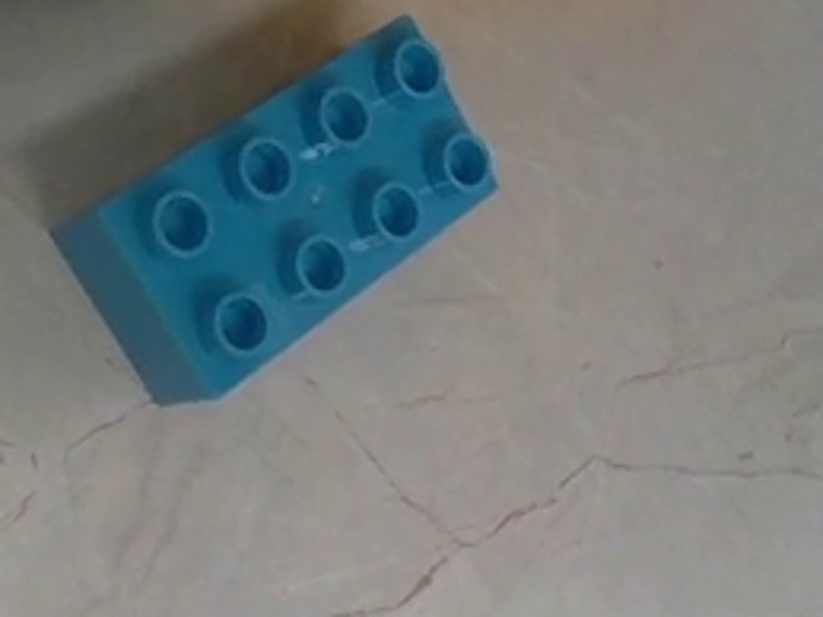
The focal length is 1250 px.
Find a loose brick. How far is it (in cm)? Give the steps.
Pixel: (290, 217)
Endpoints: (110, 329), (459, 114)
Size in the image = √((459 - 110)² + (329 - 114)²) = 410 px
Actual size ≈ 6.6 cm
Distance from the camera = focal length · actual size / size in the image = 1250 · 6.6 / 410 = 20.1 cm
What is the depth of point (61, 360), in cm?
18.7
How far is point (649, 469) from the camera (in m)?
0.246
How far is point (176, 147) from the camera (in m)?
0.196
